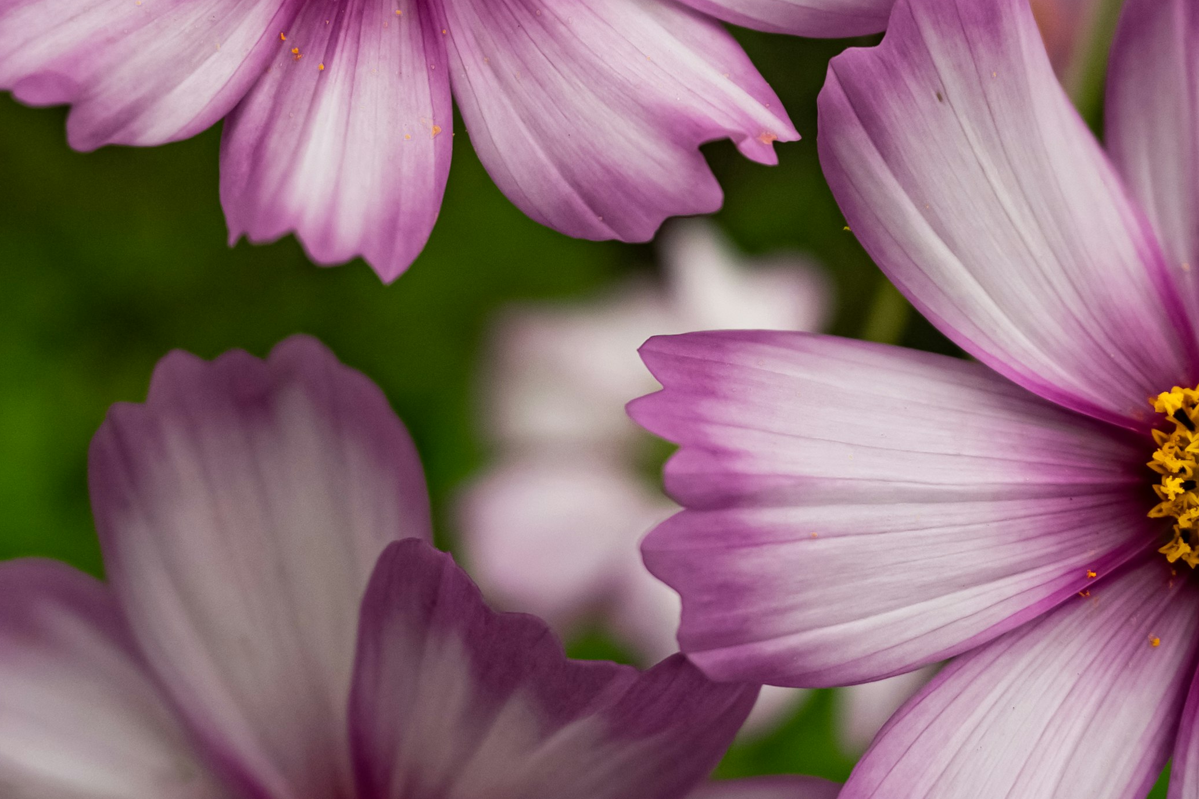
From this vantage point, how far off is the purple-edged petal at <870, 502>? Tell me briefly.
About 12.6 centimetres.

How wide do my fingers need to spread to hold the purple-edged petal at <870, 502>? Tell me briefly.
roughly 1.7 centimetres

